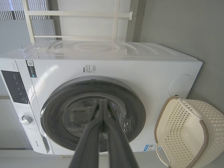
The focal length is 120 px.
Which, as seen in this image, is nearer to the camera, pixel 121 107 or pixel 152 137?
pixel 121 107

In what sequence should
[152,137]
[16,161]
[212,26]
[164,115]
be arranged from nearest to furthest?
[212,26] → [164,115] → [152,137] → [16,161]

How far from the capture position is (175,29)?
0.643 meters

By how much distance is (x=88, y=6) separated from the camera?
99.8 cm

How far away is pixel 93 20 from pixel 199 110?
1.029 m

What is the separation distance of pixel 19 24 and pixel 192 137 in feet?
4.967

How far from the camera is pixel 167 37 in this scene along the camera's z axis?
703 millimetres

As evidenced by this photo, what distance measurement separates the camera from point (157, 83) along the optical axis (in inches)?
19.31

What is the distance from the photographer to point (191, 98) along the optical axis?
54.9 cm

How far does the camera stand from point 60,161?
65.03 inches

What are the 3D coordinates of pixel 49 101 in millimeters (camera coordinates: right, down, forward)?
(-234, 66, 414)

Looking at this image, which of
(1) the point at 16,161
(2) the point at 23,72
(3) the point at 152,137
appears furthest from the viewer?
(1) the point at 16,161

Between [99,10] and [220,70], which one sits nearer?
[220,70]

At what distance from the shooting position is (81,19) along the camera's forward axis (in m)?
1.025

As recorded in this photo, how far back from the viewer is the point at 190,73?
49.0cm

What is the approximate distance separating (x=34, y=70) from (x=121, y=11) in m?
0.966

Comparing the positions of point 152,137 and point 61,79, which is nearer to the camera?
point 61,79

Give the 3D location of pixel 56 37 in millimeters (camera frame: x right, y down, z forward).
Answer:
(-547, -462, 1090)

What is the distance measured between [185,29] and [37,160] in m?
2.363

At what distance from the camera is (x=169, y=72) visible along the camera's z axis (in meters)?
0.474

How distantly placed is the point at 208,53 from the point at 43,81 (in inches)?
25.37

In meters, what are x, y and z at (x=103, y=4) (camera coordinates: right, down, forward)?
(-0.069, -0.702, 1.007)

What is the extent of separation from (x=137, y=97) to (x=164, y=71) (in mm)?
145
